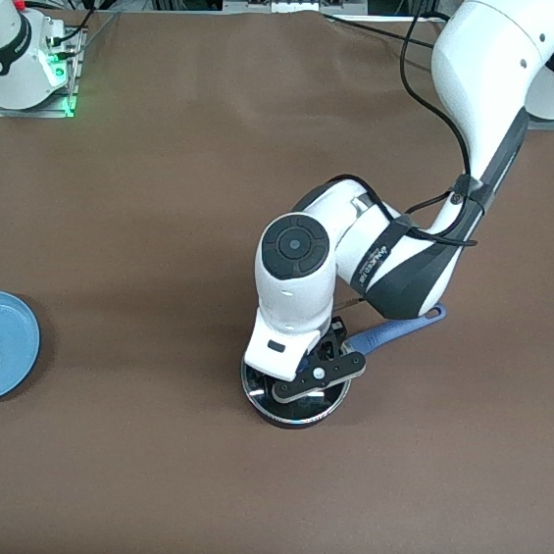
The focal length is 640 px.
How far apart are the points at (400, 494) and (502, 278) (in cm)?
43.0
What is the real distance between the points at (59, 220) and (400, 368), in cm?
67.7
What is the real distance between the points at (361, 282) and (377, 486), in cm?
46.0
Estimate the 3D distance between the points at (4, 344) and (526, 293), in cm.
91.6
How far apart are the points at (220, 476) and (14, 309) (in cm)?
46.3
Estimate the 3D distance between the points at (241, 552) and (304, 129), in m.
0.779
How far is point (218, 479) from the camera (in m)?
1.030
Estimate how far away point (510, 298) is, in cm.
113.2
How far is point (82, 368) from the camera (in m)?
1.086
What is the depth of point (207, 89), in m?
1.259
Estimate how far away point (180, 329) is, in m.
1.110
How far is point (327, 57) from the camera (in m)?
1.272
